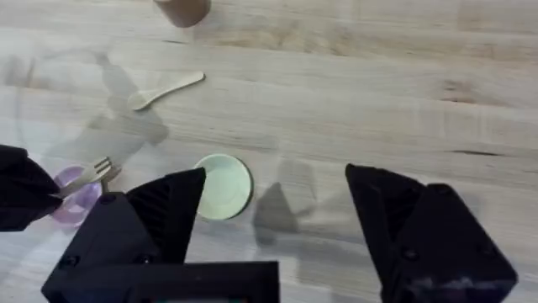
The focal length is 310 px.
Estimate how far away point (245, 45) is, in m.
0.412
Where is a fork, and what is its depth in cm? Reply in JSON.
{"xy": [96, 171], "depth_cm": 40.0}
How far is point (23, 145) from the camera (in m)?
0.430
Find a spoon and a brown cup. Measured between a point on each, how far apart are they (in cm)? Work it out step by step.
Spoon: at (140, 99), depth ≈ 41.4 cm
Brown cup: at (186, 12), depth ≈ 40.1 cm
Offset across the image ≈ 13.0 cm
Depth offset = 41.4 - 40.1 = 1.3 cm
Straight-line distance = √(offset across the image² + depth offset²) = √(13.0² + 1.3²) = 13.1 cm
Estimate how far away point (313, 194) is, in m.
0.365
